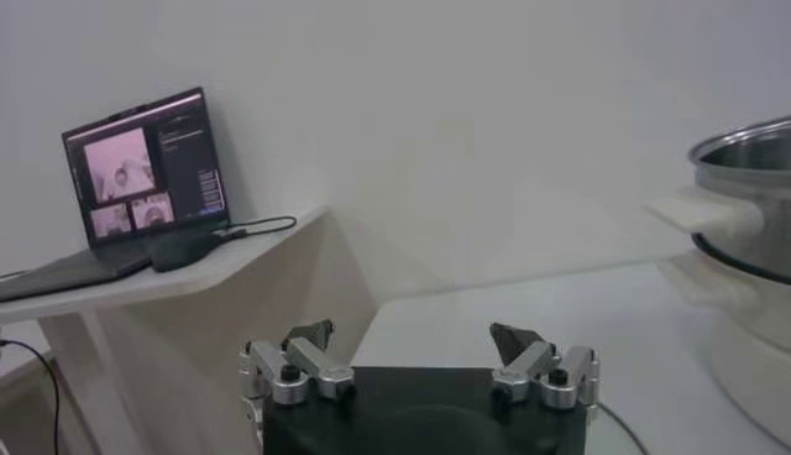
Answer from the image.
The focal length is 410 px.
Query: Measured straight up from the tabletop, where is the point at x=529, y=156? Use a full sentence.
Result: The point at x=529, y=156 is 19.9 centimetres above the tabletop.
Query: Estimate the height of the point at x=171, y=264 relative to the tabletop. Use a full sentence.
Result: Relative to the tabletop, the height of the point at x=171, y=264 is 22.0 centimetres.
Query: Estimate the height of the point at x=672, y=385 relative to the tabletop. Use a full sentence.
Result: Relative to the tabletop, the height of the point at x=672, y=385 is 0.0 centimetres.
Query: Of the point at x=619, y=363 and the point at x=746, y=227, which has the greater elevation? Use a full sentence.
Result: Of the point at x=619, y=363 and the point at x=746, y=227, the point at x=746, y=227 is higher.
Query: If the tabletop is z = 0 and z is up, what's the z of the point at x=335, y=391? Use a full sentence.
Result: Relative to the tabletop, the height of the point at x=335, y=391 is 24.1 centimetres.
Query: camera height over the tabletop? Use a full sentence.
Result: The lens's height over the tabletop is 31.6 centimetres.
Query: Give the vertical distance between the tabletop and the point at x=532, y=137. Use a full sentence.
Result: Relative to the tabletop, the height of the point at x=532, y=137 is 22.7 centimetres.
